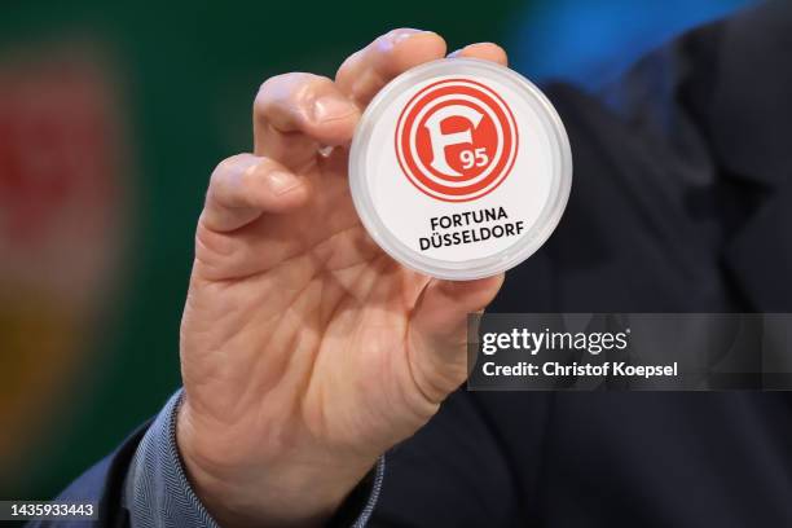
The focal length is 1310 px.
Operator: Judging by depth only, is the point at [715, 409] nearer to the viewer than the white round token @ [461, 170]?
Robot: no
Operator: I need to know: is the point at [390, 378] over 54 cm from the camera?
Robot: no
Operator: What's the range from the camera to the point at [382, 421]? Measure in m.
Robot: Maybe 0.430 m.
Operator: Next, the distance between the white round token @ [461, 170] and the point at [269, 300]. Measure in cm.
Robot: Best guess: 8.1 cm.
